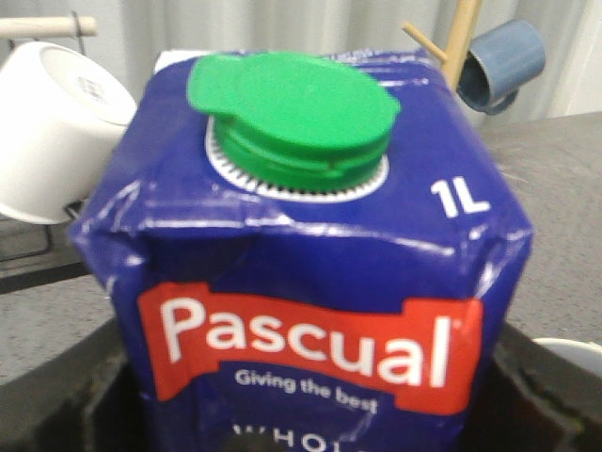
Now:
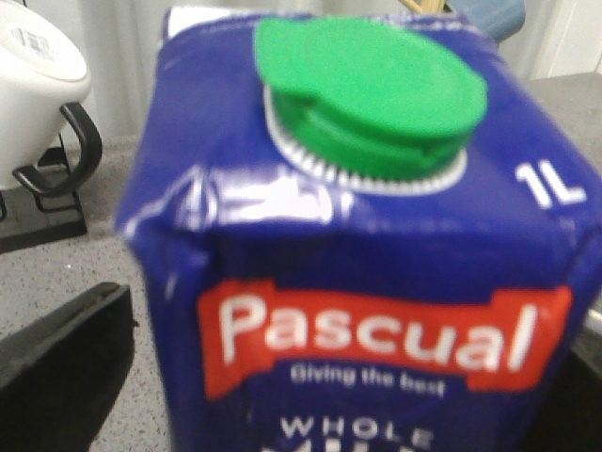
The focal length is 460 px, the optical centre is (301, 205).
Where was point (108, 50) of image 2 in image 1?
hidden
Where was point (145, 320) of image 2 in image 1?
hidden
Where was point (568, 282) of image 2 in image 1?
moved
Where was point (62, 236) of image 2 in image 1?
hidden
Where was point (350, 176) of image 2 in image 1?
moved
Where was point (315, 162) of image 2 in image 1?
moved
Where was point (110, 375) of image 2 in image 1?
on the gripper
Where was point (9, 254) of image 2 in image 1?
[52, 285]
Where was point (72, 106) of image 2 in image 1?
hidden
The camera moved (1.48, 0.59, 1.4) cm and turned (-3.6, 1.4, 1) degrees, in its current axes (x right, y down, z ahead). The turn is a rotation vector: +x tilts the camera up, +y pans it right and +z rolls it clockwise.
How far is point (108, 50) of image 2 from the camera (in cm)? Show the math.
Same point in image 1: hidden, so can't triangulate
Estimated depth ≈ 45.6 cm
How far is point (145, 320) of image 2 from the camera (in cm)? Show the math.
Same point in image 1: hidden, so can't triangulate
Estimated depth ≈ 28.4 cm
